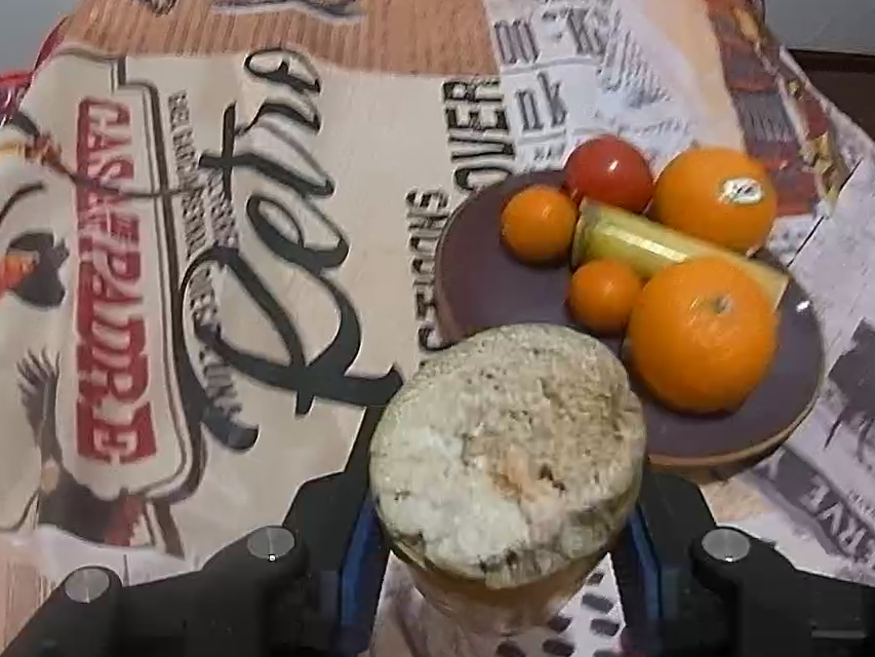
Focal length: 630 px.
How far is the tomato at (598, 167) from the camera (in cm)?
32.6
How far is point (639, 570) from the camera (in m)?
0.078
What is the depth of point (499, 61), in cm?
45.4
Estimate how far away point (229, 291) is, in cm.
27.1
